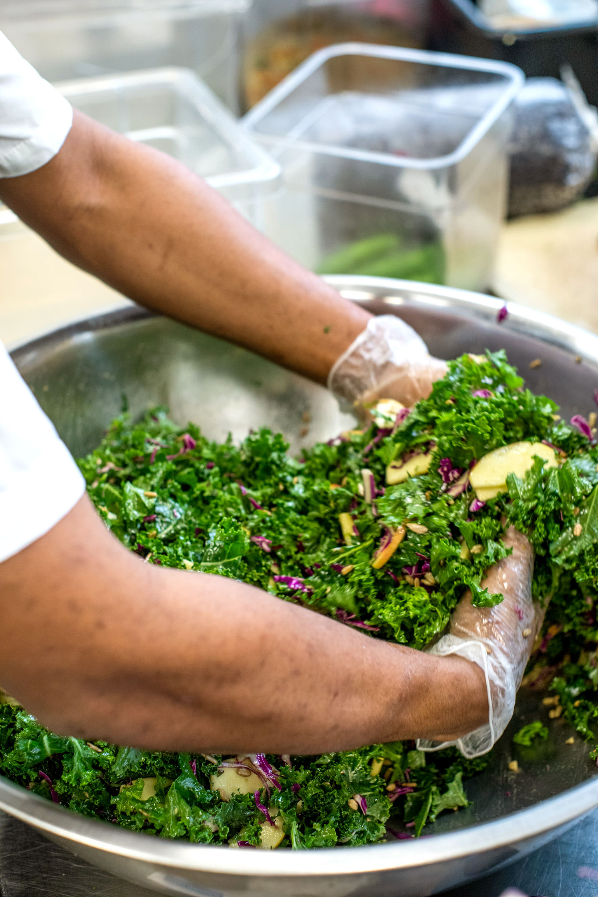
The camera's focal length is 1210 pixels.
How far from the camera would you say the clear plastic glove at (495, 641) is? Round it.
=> 80 centimeters.
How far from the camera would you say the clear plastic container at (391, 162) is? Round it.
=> 141 centimeters.
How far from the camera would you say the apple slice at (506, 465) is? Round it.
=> 86 centimeters.
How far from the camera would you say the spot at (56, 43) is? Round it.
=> 168 centimeters.
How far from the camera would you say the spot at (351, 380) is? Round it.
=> 102 centimeters.
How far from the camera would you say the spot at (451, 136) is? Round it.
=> 158 centimeters.
